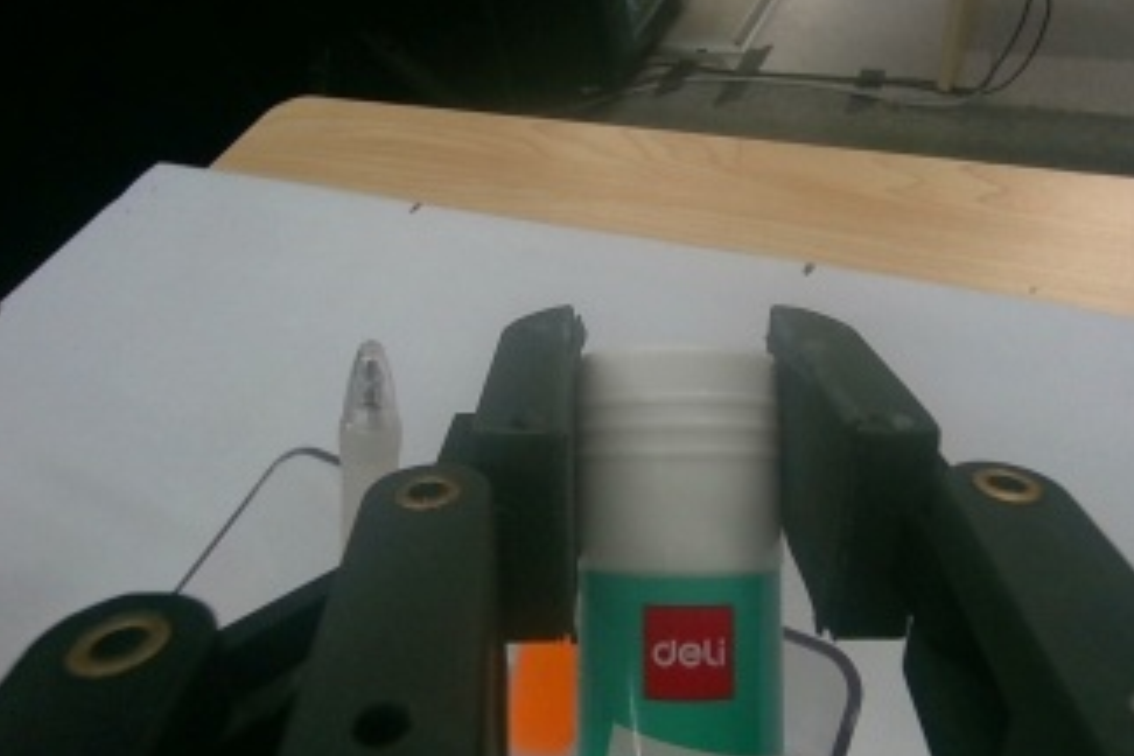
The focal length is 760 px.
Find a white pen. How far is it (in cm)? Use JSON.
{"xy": [369, 411], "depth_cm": 14.0}
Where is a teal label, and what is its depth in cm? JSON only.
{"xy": [677, 631], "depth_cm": 8.6}
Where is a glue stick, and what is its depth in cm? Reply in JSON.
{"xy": [677, 421], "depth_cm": 9.0}
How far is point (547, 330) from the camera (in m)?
0.098
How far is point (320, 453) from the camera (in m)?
0.168
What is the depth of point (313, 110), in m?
0.506
